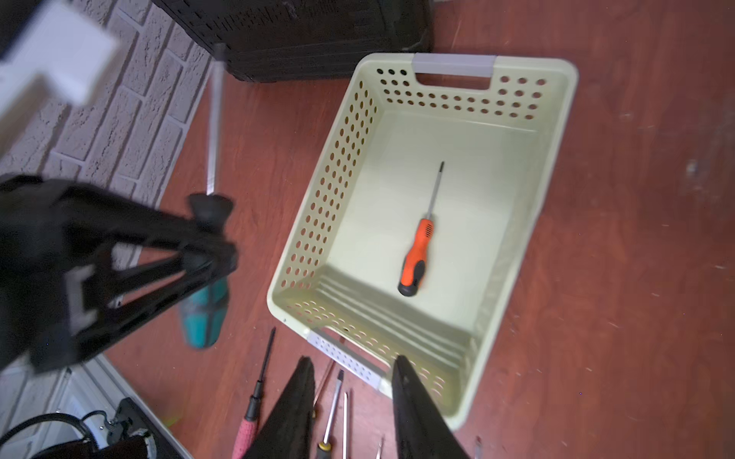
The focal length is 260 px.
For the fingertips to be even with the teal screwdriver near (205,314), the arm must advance 2.4in.
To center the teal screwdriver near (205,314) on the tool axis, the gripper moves 3.9in left and 1.3in down.
